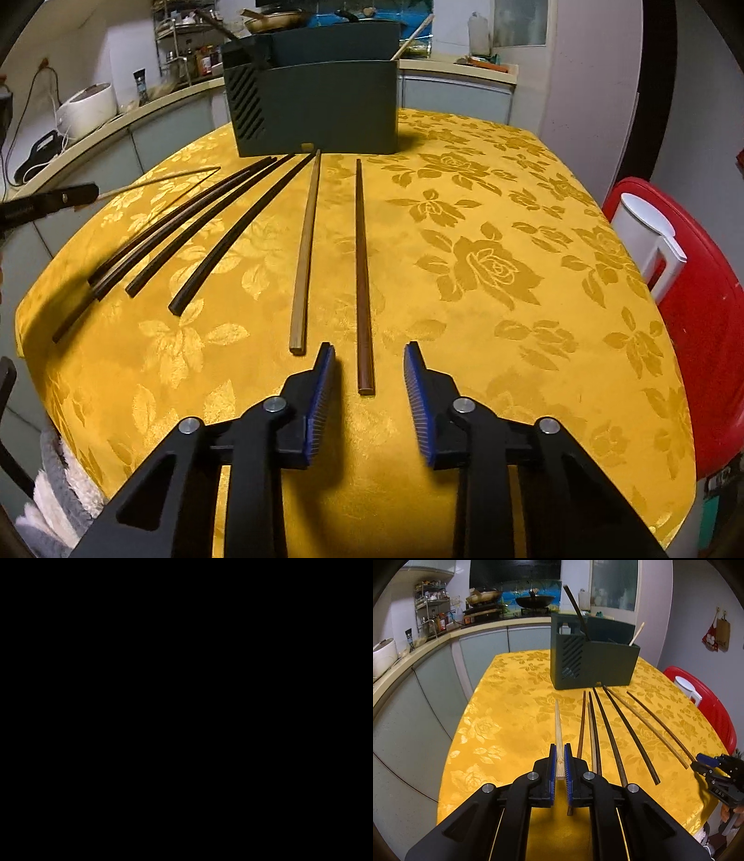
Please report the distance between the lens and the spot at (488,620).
Approximately 32.4 in.
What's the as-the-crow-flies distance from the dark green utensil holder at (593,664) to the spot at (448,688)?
My estimate is 37.1 in.
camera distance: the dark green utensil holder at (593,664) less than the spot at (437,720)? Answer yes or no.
yes
